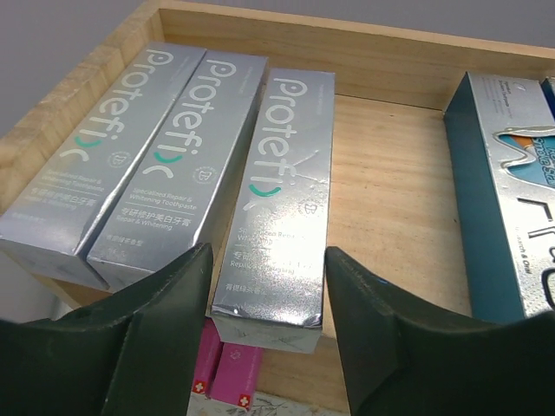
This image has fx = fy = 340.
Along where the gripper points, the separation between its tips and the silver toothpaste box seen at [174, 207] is two centimetres.
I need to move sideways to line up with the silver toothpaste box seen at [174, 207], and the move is four centimetres to the left.
